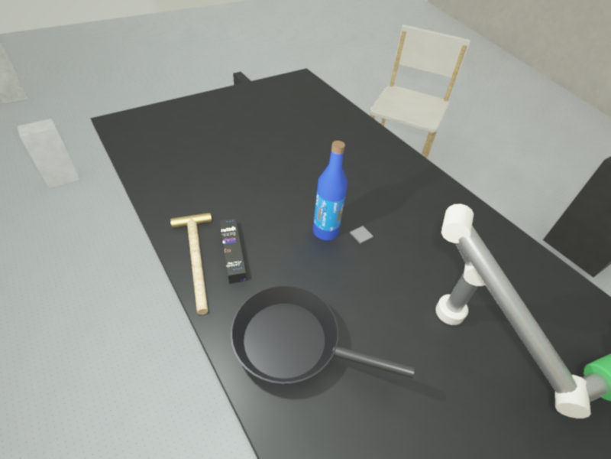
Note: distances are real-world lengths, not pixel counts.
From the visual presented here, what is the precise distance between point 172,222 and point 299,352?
51.5cm

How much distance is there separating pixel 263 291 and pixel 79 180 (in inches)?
84.29

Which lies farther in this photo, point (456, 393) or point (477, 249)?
point (456, 393)

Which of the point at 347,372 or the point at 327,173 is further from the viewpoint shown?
the point at 327,173

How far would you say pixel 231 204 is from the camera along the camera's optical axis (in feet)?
3.90

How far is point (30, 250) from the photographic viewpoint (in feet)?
6.92

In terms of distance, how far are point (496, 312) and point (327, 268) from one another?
443 mm

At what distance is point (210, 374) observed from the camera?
67.24 inches

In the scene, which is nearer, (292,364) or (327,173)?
(292,364)

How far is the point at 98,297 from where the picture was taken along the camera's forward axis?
6.345 ft

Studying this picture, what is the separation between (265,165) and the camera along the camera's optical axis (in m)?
1.33

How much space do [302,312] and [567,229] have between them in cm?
201.1

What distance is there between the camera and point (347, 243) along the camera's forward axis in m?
1.11

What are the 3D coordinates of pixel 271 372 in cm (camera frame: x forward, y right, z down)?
(83.6, -7.4, 31.0)

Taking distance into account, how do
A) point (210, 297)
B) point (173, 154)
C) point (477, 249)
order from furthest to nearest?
point (173, 154), point (210, 297), point (477, 249)

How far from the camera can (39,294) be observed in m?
1.93

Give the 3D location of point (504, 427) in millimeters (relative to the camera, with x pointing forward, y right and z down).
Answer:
(793, 408, 405)

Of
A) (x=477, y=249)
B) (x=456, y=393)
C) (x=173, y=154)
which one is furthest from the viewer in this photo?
(x=173, y=154)

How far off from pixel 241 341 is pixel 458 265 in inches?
24.63

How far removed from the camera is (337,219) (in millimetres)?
1062

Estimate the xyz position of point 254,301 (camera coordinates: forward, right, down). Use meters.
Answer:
(0.923, -0.121, 0.172)

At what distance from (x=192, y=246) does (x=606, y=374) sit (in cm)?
95.4

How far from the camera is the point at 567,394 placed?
2.362 feet
